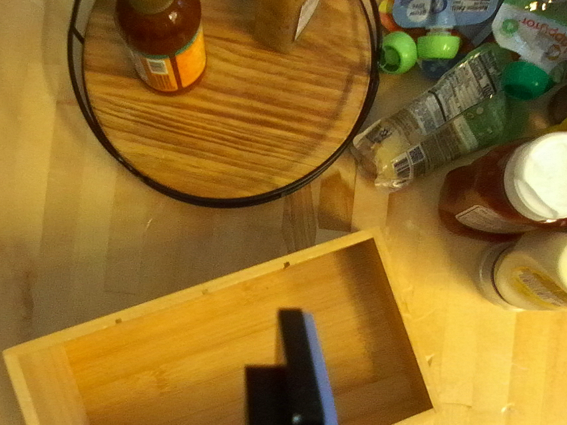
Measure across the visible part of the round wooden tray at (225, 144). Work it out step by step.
Actual size: about 24.3 cm
Edges: (69, 61), (375, 61)
Apparent size = 375 - 69 = 306 px
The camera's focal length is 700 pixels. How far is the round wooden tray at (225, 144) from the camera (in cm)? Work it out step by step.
Depth = focal length * actual size / apparent size = 700 * 24.3 / 306 = 55.6 cm
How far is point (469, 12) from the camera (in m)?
0.532
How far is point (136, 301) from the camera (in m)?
0.575
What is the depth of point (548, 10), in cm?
52.0
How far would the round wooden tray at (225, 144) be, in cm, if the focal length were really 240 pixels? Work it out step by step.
Depth = focal length * actual size / apparent size = 240 * 24.3 / 306 = 19.1 cm
